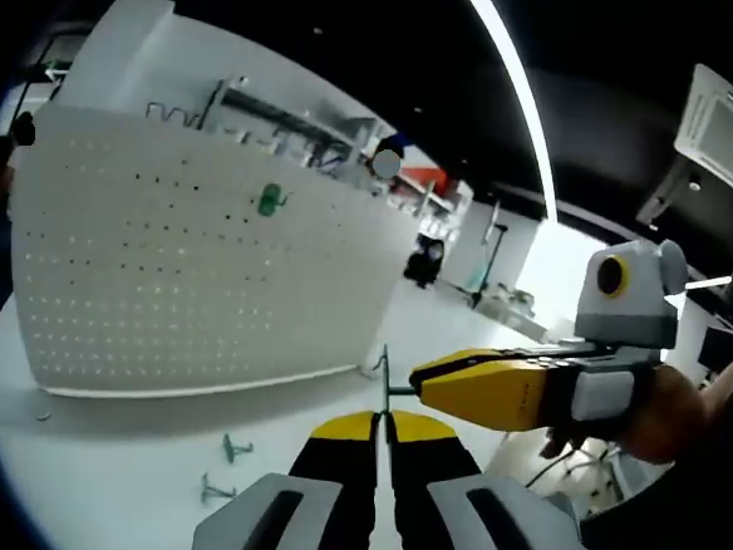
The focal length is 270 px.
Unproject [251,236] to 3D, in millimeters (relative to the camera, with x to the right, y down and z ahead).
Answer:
(-153, -52, 331)

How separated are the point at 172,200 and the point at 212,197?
52mm

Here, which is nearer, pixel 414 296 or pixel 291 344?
pixel 291 344

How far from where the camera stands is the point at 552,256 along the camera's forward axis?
4.51 metres

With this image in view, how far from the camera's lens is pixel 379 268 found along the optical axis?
539mm

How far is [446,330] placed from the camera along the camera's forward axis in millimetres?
1163

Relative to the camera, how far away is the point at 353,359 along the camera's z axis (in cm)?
60.3

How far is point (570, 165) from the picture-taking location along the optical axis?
8.608ft

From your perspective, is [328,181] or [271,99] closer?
[328,181]

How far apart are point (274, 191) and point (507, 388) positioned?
336 mm

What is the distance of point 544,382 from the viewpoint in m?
0.09

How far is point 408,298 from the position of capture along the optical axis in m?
1.51

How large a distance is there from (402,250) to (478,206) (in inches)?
214.16

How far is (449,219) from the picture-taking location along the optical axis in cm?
497.0

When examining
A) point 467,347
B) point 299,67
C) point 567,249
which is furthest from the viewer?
point 567,249

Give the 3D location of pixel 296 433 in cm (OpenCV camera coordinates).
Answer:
(-11.1, 24.5, 35.3)

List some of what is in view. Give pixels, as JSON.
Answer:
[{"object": "wire hook", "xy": [385, 387]}]

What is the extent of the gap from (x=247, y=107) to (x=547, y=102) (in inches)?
114.12
